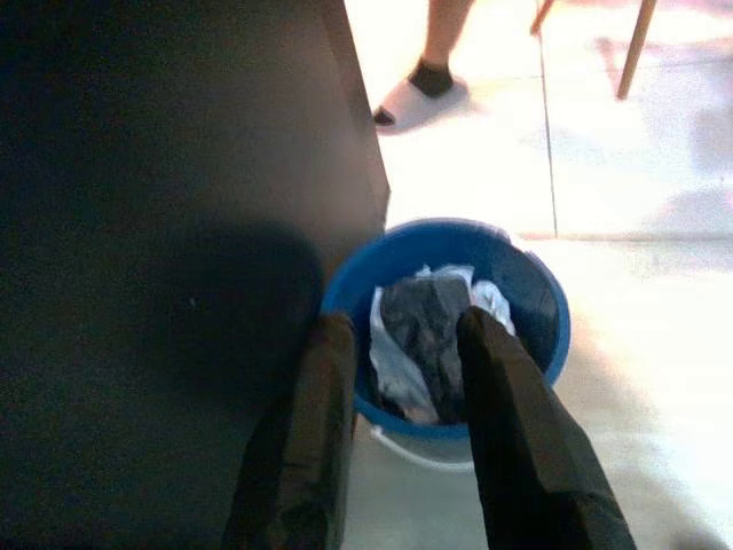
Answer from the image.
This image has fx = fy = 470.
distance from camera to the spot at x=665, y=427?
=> ~66 cm
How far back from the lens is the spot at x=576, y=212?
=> ~90 cm
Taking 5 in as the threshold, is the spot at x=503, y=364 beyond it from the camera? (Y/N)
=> N
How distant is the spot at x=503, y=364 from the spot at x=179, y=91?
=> ~33 cm
